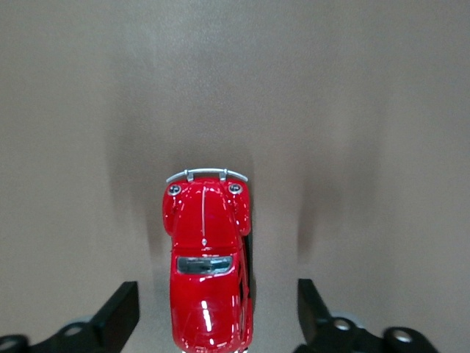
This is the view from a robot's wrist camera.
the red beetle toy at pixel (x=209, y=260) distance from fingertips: 4 centimetres.
